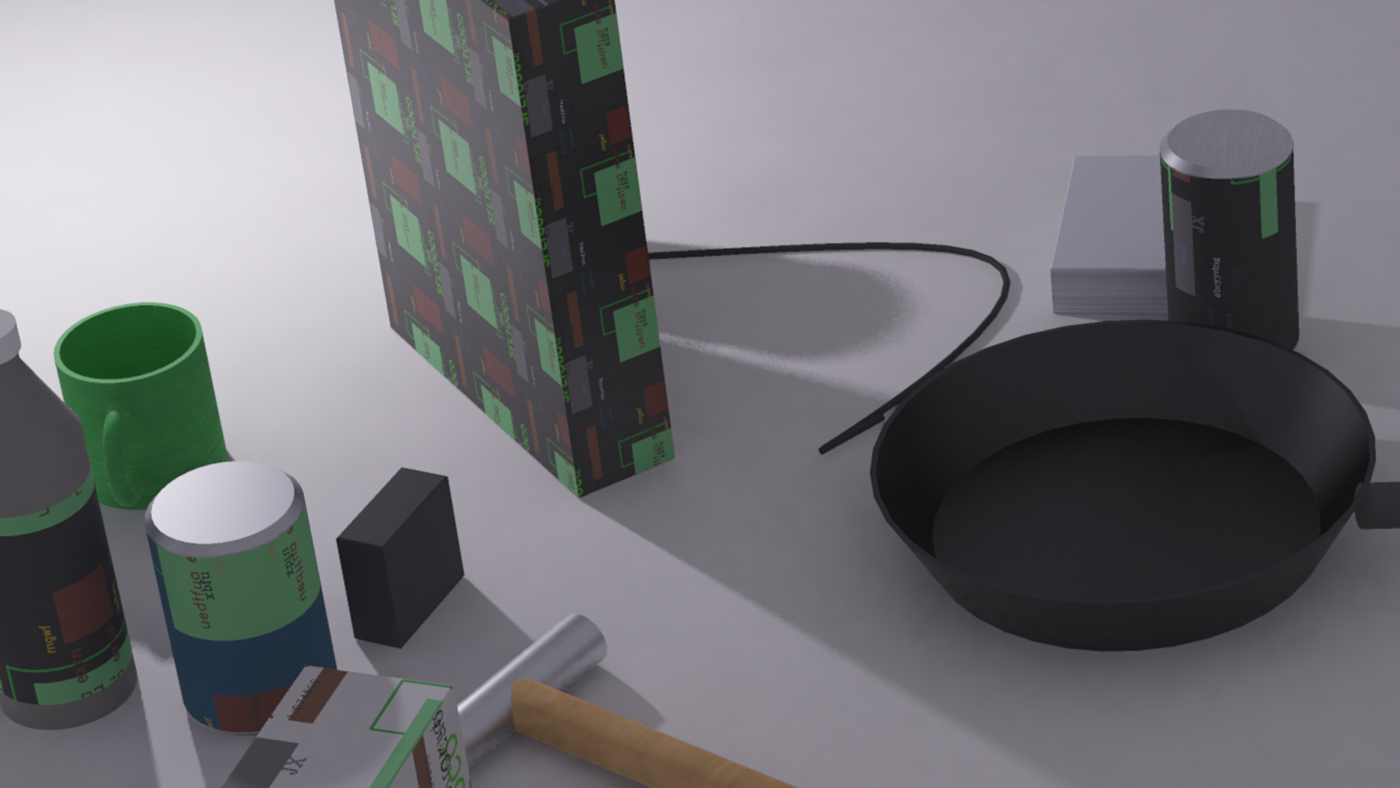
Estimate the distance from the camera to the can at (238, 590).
6.1 ft.

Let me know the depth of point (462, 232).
6.8 ft.

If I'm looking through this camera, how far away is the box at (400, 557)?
6.4 ft.

